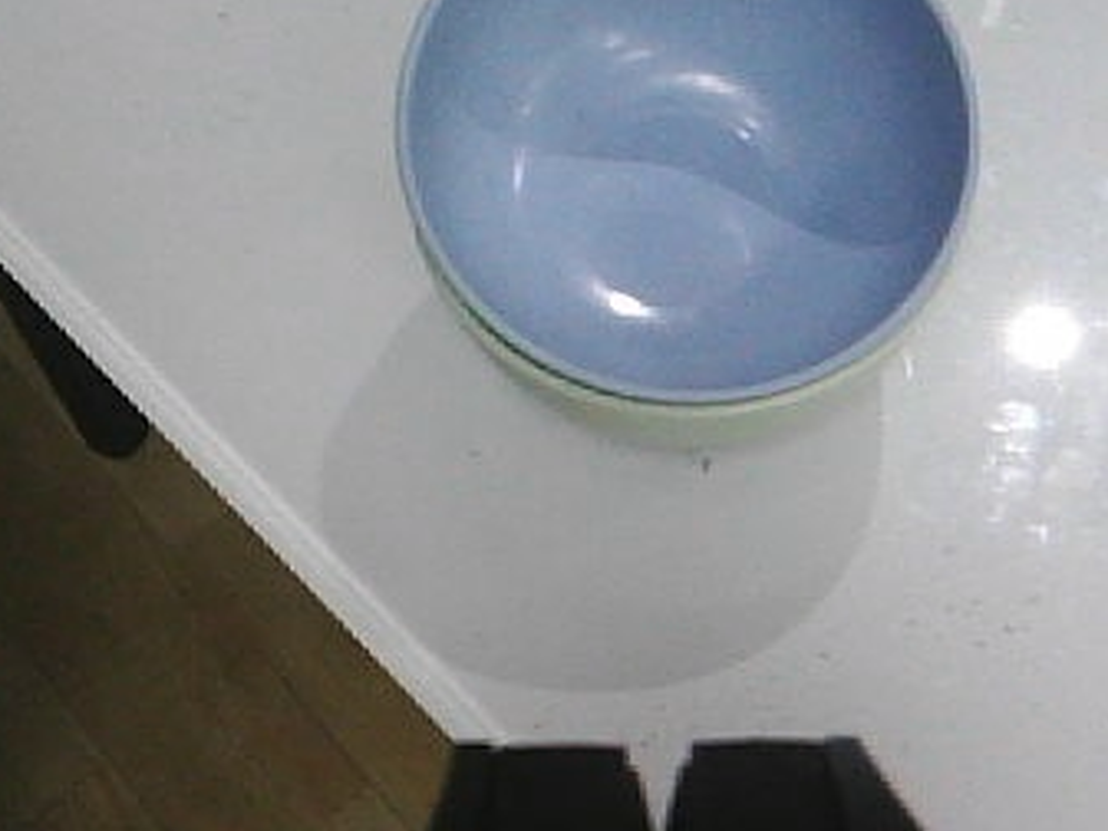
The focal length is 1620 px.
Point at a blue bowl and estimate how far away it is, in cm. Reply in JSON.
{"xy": [687, 150], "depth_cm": 43.5}
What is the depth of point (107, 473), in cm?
129.0
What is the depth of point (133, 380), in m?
0.432
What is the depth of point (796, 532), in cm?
40.5
